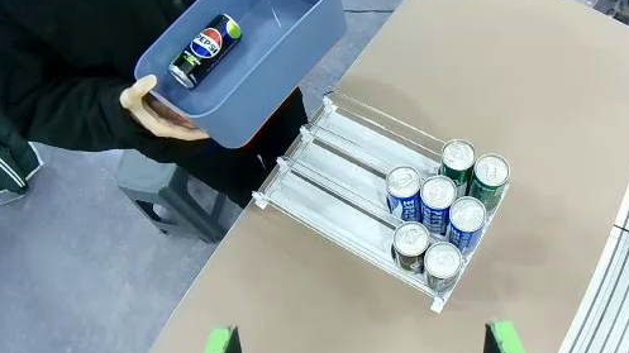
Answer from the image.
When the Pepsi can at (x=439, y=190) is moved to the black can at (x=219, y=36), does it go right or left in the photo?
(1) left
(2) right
1
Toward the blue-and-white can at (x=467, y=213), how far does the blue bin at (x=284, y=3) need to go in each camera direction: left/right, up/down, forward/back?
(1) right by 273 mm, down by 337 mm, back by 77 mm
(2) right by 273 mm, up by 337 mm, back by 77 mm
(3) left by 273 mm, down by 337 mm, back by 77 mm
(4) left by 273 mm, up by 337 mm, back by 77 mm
1
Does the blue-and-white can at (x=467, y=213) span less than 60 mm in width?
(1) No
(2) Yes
2
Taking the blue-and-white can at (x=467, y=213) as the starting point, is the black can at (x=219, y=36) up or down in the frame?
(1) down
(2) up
2
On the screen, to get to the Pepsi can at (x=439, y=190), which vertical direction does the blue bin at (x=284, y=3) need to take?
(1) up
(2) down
2
